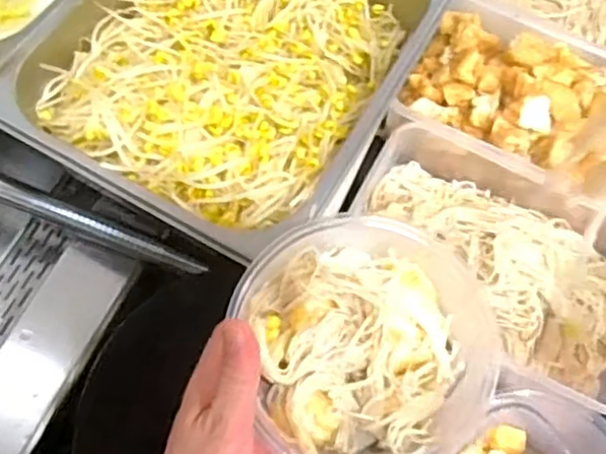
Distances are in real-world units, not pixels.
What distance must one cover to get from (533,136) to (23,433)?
461mm

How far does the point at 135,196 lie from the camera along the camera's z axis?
0.46 meters

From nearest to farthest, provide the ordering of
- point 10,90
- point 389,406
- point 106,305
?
point 389,406 < point 10,90 < point 106,305

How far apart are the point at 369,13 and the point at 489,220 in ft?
0.70

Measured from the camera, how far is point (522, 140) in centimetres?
55.8

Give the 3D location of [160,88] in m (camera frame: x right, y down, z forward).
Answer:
(-0.108, -0.105, 0.499)

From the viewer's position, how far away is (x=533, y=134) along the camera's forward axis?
1.821ft

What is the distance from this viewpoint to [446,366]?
39.1cm

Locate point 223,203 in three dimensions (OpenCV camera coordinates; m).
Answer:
(-0.057, -0.017, 0.481)

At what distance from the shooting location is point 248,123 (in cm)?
51.4

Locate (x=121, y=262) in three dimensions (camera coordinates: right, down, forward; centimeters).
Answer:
(-15.2, 2.9, 55.5)

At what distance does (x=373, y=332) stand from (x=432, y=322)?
38 millimetres

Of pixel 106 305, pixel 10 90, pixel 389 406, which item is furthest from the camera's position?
pixel 106 305

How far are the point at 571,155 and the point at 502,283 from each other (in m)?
0.12

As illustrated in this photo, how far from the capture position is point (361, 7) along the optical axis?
1.961 feet

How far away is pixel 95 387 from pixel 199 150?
199 mm

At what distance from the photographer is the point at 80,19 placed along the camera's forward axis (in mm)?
521

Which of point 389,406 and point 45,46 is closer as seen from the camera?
point 389,406

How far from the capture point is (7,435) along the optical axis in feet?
1.62

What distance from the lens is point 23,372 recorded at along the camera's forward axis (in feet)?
1.68

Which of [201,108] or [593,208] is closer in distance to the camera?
[201,108]

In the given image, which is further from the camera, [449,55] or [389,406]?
[449,55]

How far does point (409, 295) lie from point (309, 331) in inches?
2.45
